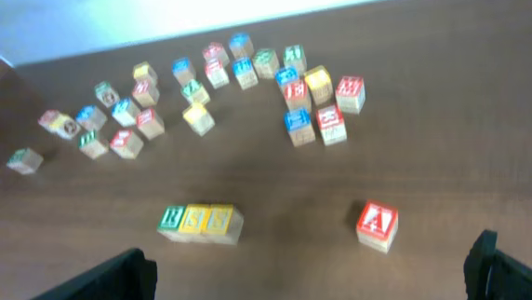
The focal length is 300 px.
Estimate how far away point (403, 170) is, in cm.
33.9
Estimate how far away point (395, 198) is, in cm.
32.0
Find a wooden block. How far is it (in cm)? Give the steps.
Location: (377, 226)
Edges: (369, 246), (386, 205)
Span in the image = √((386 − 369)² + (246 − 205)²) = 44 px
True span ≈ 4.4 cm
Distance from the camera = focal length × true span ÷ span in the image = 300 × 4.4 ÷ 44 = 30.0 cm
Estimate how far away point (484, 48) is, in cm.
42.2
